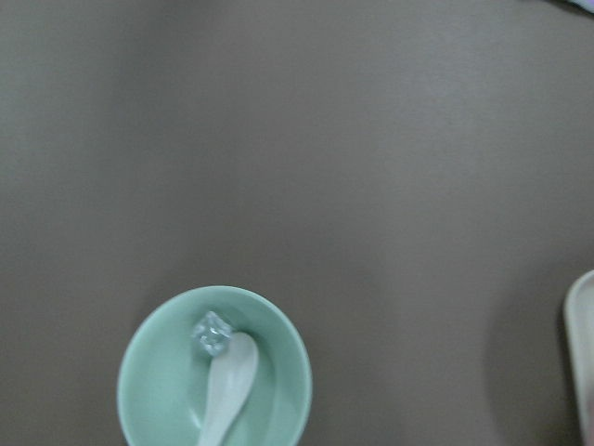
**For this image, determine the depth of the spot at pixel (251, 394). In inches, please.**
12.7 inches

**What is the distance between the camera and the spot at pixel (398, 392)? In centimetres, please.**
32.3 centimetres

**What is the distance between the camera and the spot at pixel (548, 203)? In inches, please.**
13.5 inches

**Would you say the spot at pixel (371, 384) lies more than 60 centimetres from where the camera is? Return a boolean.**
false

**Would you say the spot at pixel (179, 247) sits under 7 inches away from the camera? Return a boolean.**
false

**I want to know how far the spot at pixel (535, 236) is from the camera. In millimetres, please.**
338 millimetres

